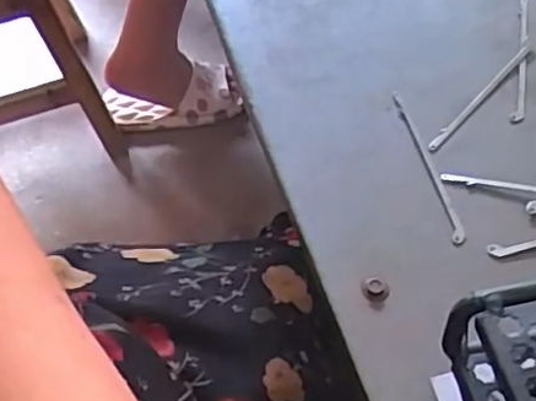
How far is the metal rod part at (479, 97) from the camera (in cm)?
44.5
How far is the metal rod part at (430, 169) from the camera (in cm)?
41.9
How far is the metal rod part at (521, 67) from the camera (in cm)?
46.4
